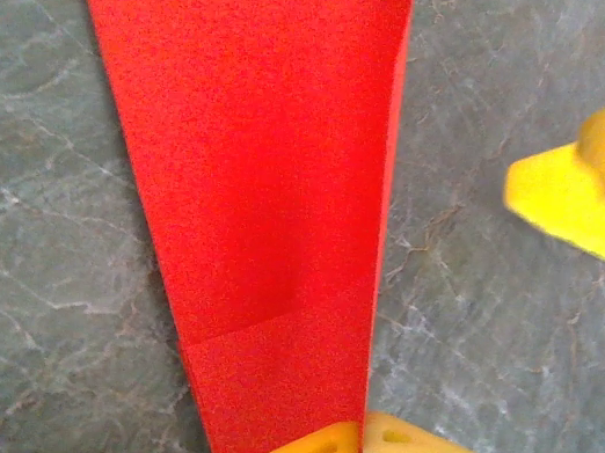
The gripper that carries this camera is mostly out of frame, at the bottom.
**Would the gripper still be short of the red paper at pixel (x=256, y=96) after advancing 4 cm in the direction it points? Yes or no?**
Yes.

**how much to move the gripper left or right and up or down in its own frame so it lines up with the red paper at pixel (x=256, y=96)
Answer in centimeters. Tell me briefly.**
Shift 3.2 cm to the left and 6.1 cm up.

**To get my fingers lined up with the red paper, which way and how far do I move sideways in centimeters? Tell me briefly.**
Looks like 3.2 cm to the left.

